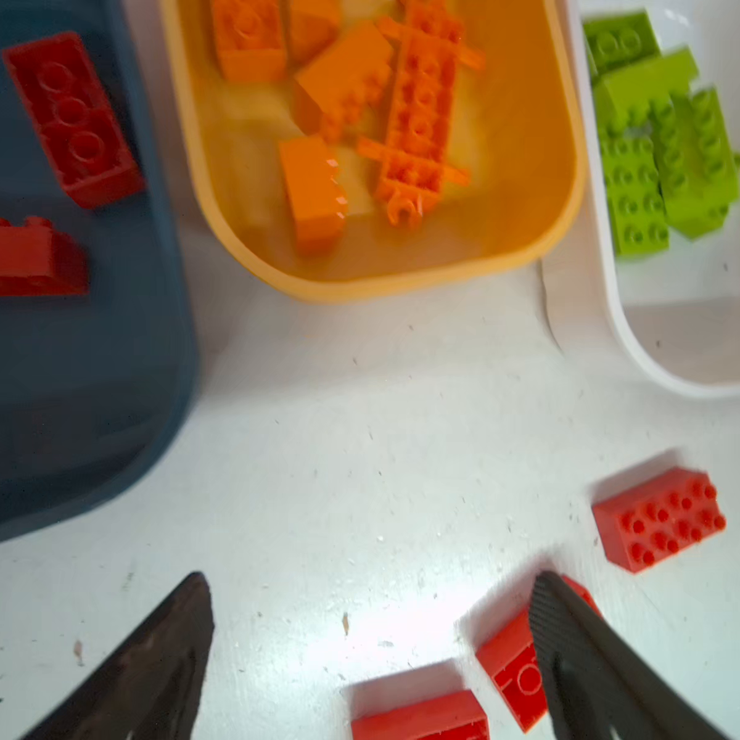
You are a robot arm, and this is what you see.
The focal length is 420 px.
[request] Which side of the lime green brick at pixel column 633, row 94, left or right as the camera sees it, would you poke so that it slides farther from the red lego at pixel column 49, row 65?
Options: left | right
[reply] left
[request] If the lime green brick at pixel column 633, row 94 were exchanged with the red lego at pixel column 49, row 65, would the lime green brick at pixel column 633, row 94 have to travel rightward in the camera's view?
Options: no | yes
[reply] no
